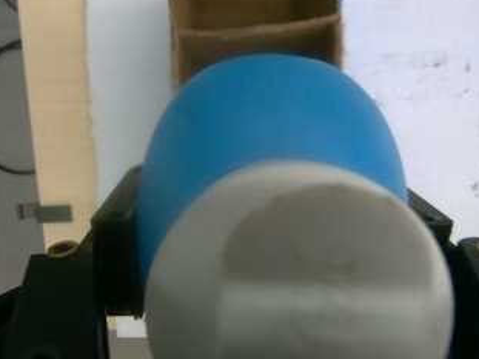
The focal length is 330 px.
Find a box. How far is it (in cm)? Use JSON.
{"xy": [251, 17], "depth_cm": 34.4}
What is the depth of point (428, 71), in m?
0.34
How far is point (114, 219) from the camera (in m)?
0.08
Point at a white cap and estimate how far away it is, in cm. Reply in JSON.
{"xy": [299, 271], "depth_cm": 6.0}
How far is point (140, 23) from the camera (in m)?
0.35
